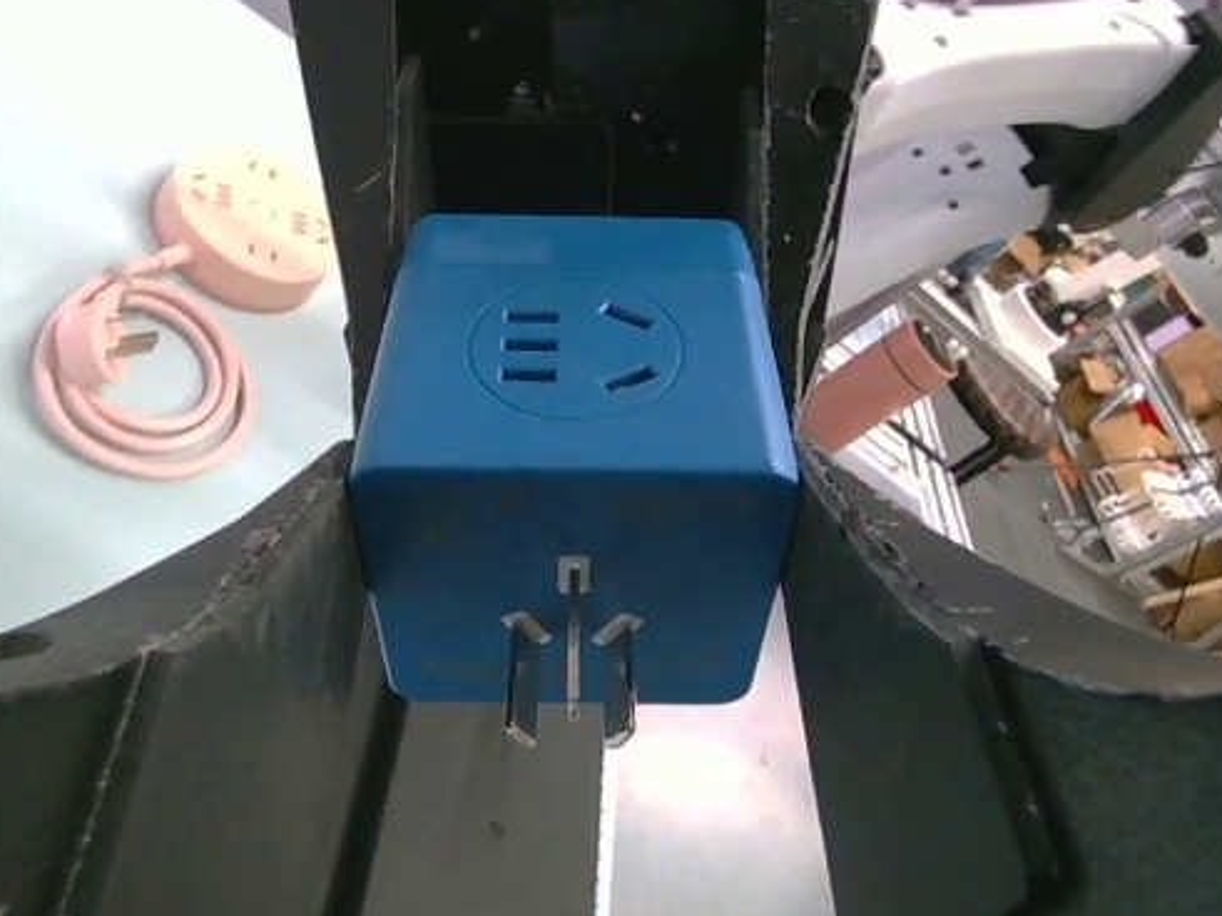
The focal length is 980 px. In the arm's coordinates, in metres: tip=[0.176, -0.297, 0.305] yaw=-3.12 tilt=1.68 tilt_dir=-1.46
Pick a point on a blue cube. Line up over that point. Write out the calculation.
Blue cube: at (576, 404)
Going straight down, the gripper lands at: (576, 466)
Error right in the picture ~ -0.013 m
Error up in the picture ~ -0.007 m, after correcting for the viewing angle (in raw pixels, the point is above the landing spot)
Picture right, in the arm's axes = (cos(yaw), sin(yaw)) = (cos(-3.12), sin(-3.12)) = (-1.000, -0.022)
Picture up, in the arm's axes = (-sin(yaw), cos(yaw)) = (0.022, -1.000)
Move = error right * picture right + error up * picture up = -0.013 * (-1.000, -0.022) + (-0.007) * (0.022, -1.000) = (0.013, 0.007) m
New position = tip + move = (0.176, -0.297) + (0.013, 0.007) = (0.189, -0.290) m
Length of the move = sqrt(0.013**2 + 0.007**2) = 0.015 m
Lined up already (within 0.02 m)? 0.015 < 0.02, so yes
